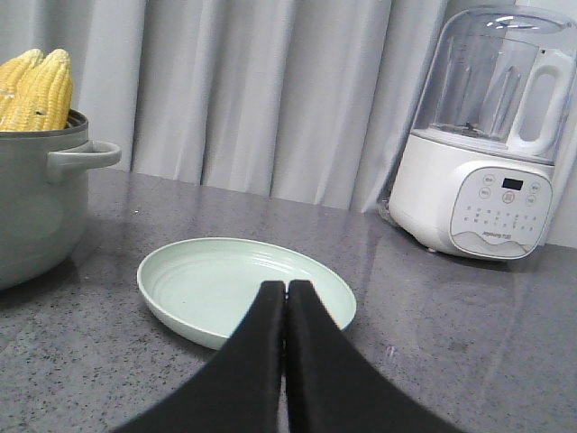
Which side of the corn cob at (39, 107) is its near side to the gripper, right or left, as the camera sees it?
right

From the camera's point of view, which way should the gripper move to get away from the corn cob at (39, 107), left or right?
right

